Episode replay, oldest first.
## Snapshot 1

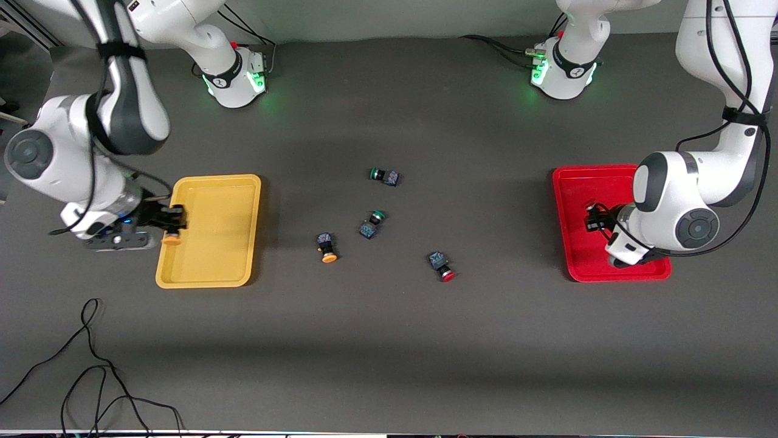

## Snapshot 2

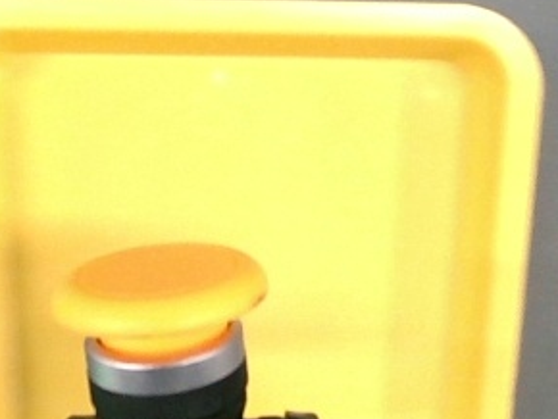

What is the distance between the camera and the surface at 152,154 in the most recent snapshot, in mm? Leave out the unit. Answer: 346
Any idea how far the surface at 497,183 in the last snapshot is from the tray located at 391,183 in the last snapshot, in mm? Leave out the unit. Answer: 48
